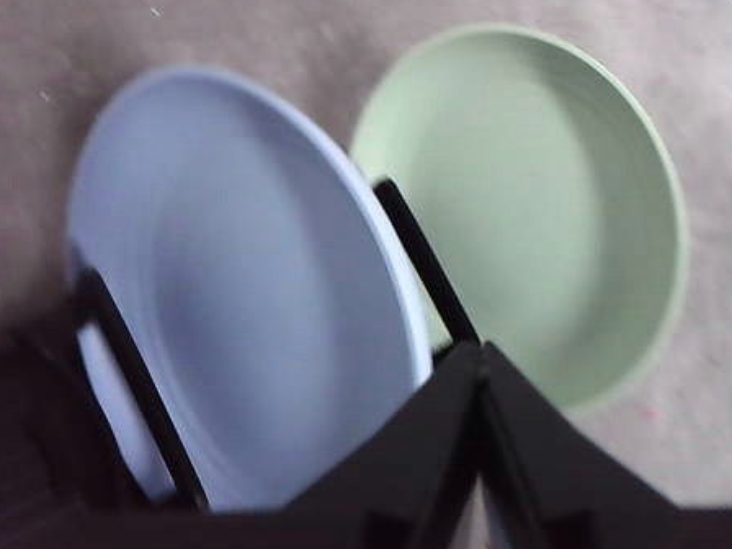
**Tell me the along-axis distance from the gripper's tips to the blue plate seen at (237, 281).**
Roughly 7 in.

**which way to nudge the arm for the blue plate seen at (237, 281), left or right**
The answer is left.

